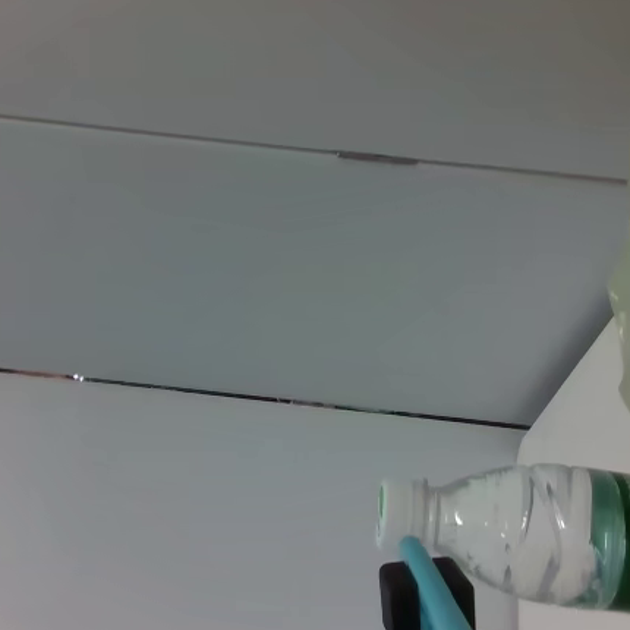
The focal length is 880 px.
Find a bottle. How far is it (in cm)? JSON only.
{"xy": [556, 548], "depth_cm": 36.4}
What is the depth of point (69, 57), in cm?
49.3
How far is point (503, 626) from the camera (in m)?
0.814
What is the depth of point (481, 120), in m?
0.501
